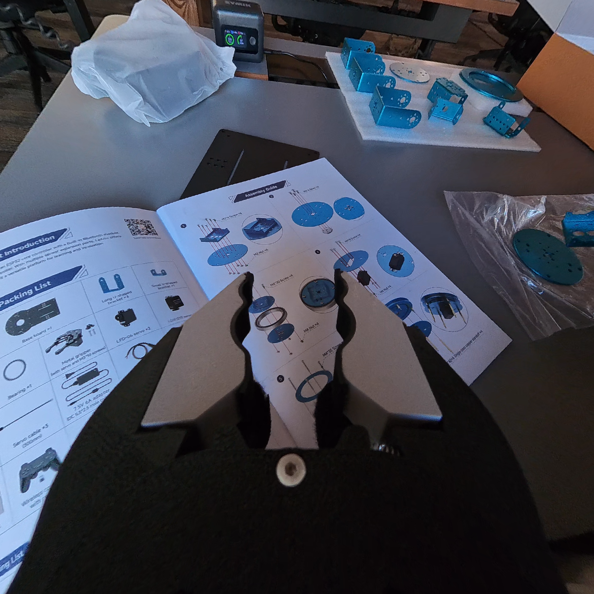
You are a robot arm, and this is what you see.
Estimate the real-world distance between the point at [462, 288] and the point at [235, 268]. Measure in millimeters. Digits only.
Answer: 222
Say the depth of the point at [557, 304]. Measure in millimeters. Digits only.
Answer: 255
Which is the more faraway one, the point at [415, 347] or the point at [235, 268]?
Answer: point at [235, 268]
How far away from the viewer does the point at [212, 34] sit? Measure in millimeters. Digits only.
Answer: 447
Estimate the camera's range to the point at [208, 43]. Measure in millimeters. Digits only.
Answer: 336
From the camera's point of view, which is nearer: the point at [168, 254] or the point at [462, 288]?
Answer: point at [168, 254]
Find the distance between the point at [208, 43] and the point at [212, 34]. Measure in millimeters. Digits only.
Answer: 173
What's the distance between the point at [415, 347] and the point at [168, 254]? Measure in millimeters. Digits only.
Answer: 203
